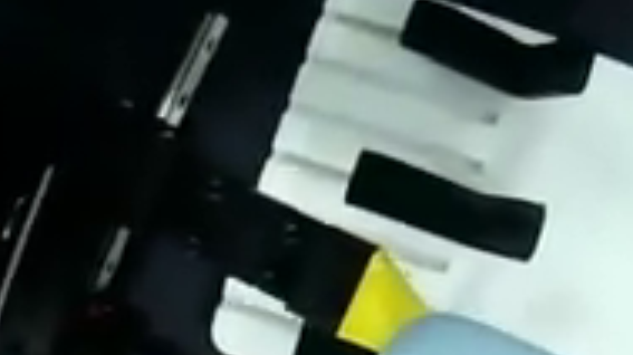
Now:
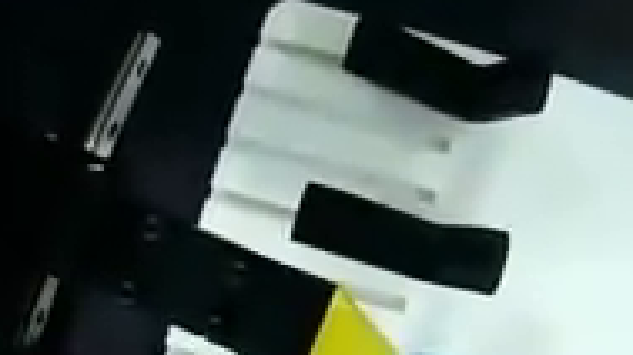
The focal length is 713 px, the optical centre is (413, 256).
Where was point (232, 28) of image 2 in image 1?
[297, 0]
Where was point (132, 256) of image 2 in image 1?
[197, 213]
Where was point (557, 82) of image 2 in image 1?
[601, 63]
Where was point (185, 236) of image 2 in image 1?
[245, 197]
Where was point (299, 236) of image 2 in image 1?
[352, 198]
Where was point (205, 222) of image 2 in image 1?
[264, 184]
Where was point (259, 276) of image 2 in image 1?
[309, 237]
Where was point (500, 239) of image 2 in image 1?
[537, 211]
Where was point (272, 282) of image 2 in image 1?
[321, 243]
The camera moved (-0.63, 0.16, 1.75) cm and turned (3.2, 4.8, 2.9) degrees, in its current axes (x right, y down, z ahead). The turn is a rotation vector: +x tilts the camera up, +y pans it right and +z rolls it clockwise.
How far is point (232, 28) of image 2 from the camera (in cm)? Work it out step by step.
In image 1: (297, 0)
Lens distortion: too large to triangulate
Estimated depth: about 25.7 cm
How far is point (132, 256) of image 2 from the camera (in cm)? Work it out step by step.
In image 1: (197, 213)
Lens distortion: too large to triangulate
Estimated depth: about 13.6 cm
